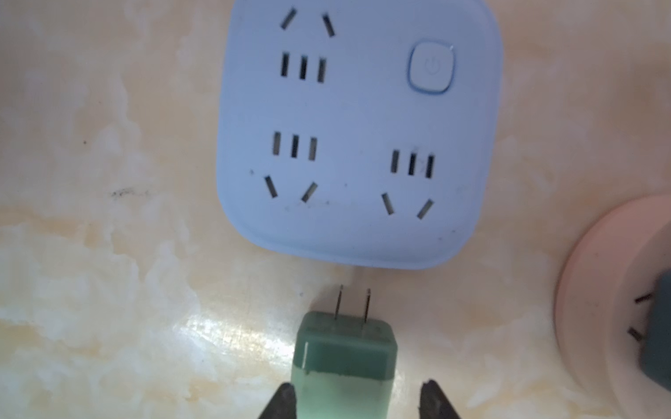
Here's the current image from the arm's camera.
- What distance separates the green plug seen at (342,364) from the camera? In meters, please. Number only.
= 0.112
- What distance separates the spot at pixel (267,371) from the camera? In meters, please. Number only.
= 0.140
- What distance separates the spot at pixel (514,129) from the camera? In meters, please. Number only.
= 0.133
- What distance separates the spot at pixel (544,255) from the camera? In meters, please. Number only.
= 0.133
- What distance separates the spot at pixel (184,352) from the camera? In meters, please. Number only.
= 0.142
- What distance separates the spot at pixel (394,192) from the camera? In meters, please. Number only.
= 0.106
